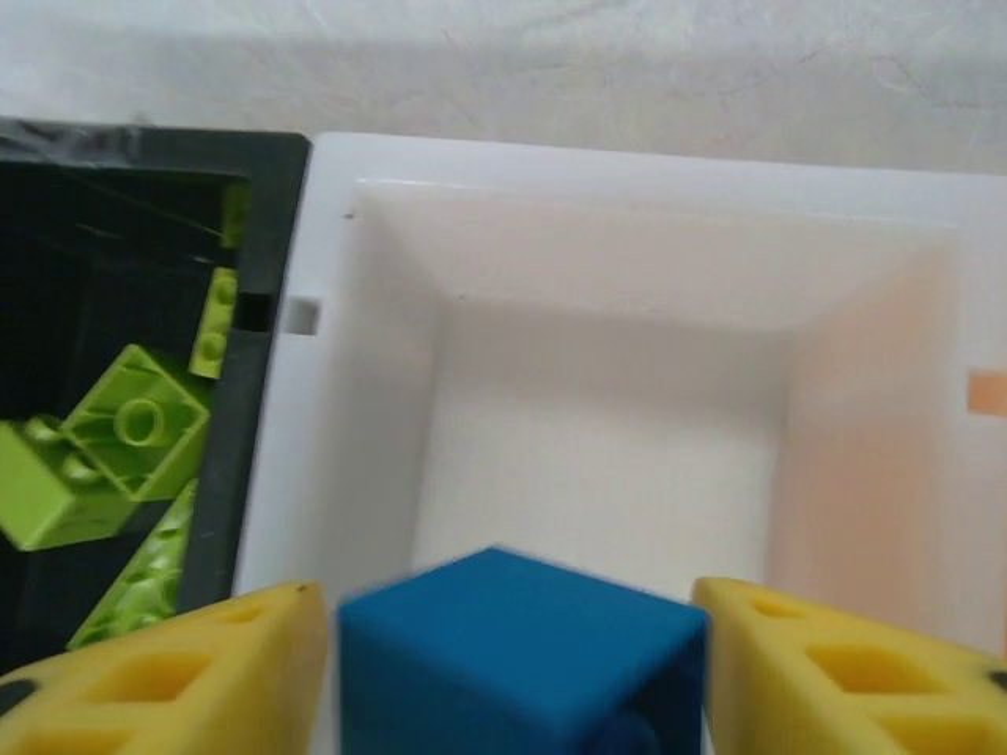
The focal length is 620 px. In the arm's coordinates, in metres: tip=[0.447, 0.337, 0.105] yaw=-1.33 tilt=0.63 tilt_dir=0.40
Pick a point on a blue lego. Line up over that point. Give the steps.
Blue lego: at (501, 651)
Where the gripper would land: (506, 612)
Gap right in the image ≈ 0.001 m
Gap up in the image ≈ -0.001 m
Image right, in the arm's axes = (cos(yaw), sin(yaw)) = (cos(-1.33), sin(-1.33)) = (0.238, -0.971)
Image up, in the arm's axes = (-sin(yaw), cos(yaw)) = (0.971, 0.238)
Move = gap right × image right + gap up × image up = 0.001 × (0.238, -0.971) + (-0.001) × (0.971, 0.238) = (-0.001, -0.001) m
New position = tip + move = (0.447, 0.337) + (-0.001, -0.001) = (0.446, 0.336) m
Distance to move = √((-0.001)² + (-0.001)²) = 0.001 m
Already lined up (within 0.02 m)? 0.001 < 0.02, so yes
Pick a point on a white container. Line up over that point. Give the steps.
White container: at (564, 354)
Where the gripper would land: (506, 612)
Gap right in the image ≈ 0.009 m
Gap up in the image ≈ 0.057 m
Image right, in the arm's axes = (cos(yaw), sin(yaw)) = (cos(-1.33), sin(-1.33)) = (0.238, -0.971)
Image up, in the arm's axes = (-sin(yaw), cos(yaw)) = (0.971, 0.238)
Move = gap right × image right + gap up × image up = 0.009 × (0.238, -0.971) + 0.057 × (0.971, 0.238) = (0.057, 0.005) m
New position = tip + move = (0.447, 0.337) + (0.057, 0.005) = (0.504, 0.342) m
Distance to move = √(0.057² + 0.005²) = 0.057 m
Already lined up (within 0.02 m)? 0.057 ≥ 0.02, so no
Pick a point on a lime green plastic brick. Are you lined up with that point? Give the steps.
Lime green plastic brick: at (142, 420)
Where the gripper would land: (506, 612)
Gap right in the image ≈ -0.108 m
Gap up in the image ≈ 0.038 m
Image right, in the arm's axes = (cos(yaw), sin(yaw)) = (cos(-1.33), sin(-1.33)) = (0.238, -0.971)
Image up, in the arm's axes = (-sin(yaw), cos(yaw)) = (0.971, 0.238)
Move = gap right × image right + gap up × image up = -0.108 × (0.238, -0.971) + 0.038 × (0.971, 0.238) = (0.011, 0.114) m
New position = tip + move = (0.447, 0.337) + (0.011, 0.114) = (0.458, 0.451) m
Distance to move = √(0.011² + 0.114²) = 0.115 m
Lined up (within 0.02 m)? 0.115 ≥ 0.02, so no
